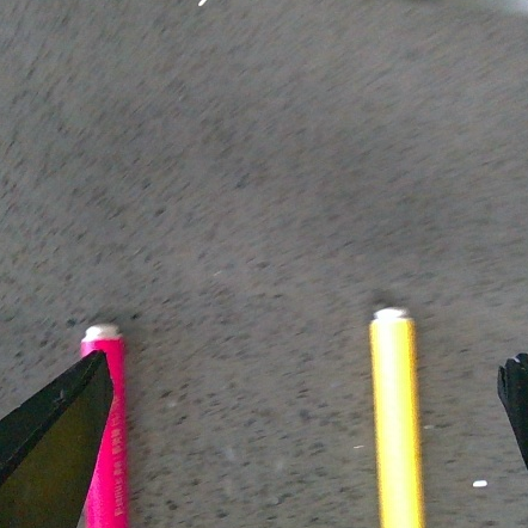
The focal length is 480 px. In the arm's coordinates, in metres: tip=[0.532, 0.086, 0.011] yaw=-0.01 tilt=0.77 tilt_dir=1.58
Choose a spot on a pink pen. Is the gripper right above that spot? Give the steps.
Pink pen: at (108, 493)
Where the gripper would land: (278, 373)
Error right in the picture: about -0.066 m
Error up in the picture: about -0.047 m
Picture right, in the arm's axes = (cos(yaw), sin(yaw)) = (cos(-0.01), sin(-0.01)) = (1.000, -0.010)
Picture up, in the arm's axes = (-sin(yaw), cos(yaw)) = (0.010, 1.000)
Move = error right * picture right + error up * picture up = -0.066 * (1.000, -0.010) + (-0.047) * (0.010, 1.000) = (-0.066, -0.046) m
Target = tip + move = (0.532, 0.086) + (-0.066, -0.046) = (0.466, 0.040) m
Length of the move = sqrt((-0.066)^2 + (-0.046)^2) = 0.080 m
Lined up (within 0.02 m)? 0.080 >= 0.02, so no
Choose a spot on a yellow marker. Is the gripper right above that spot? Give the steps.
Yellow marker: at (392, 329)
Where the gripper would land: (278, 373)
Error right in the picture: about 0.046 m
Error up in the picture: about 0.018 m
Picture right, in the arm's axes = (cos(yaw), sin(yaw)) = (cos(-0.01), sin(-0.01)) = (1.000, -0.010)
Picture up, in the arm's axes = (-sin(yaw), cos(yaw)) = (0.010, 1.000)
Move = error right * picture right + error up * picture up = 0.046 * (1.000, -0.010) + 0.018 * (0.010, 1.000) = (0.046, 0.018) m
Target = tip + move = (0.532, 0.086) + (0.046, 0.018) = (0.578, 0.104) m
Length of the move = sqrt(0.046^2 + 0.018^2) = 0.049 m
Lined up (within 0.02 m)? 0.049 >= 0.02, so no
